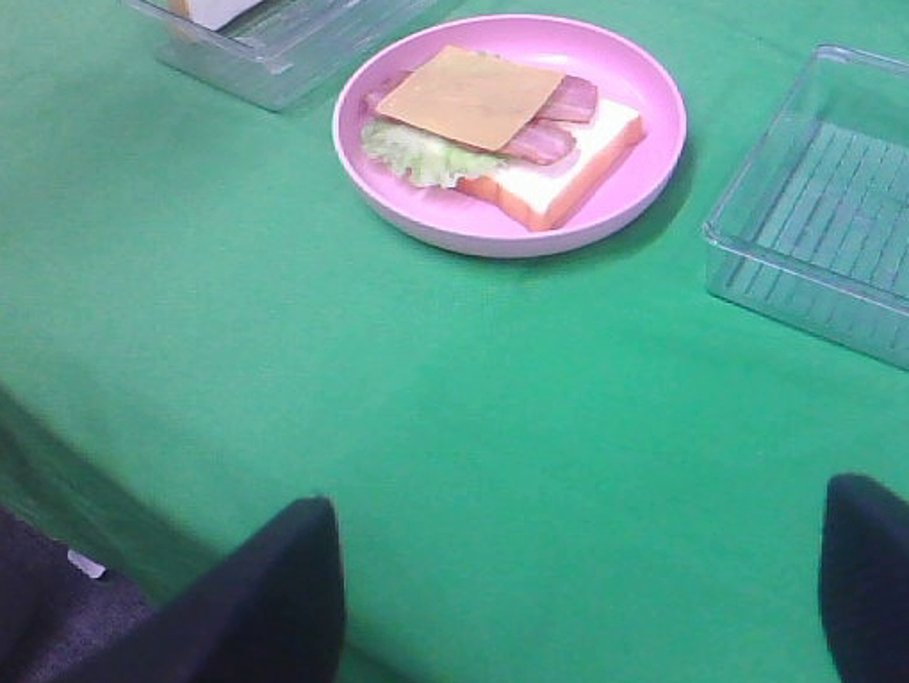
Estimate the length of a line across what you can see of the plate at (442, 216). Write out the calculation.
True span: about 19.7 cm
Edges: (334, 135), (685, 135)
Apparent span = 685 - 334 = 351 px
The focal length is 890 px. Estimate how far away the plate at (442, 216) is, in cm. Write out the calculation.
Distance = focal length * true span / apparent span = 890 * 19.7 / 351 = 50.0 cm
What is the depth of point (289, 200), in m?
0.505
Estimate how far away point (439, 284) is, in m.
0.469
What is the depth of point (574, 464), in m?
0.401
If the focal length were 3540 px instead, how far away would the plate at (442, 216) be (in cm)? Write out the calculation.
Distance = focal length * true span / apparent span = 3540 * 19.7 / 351 = 198.7 cm
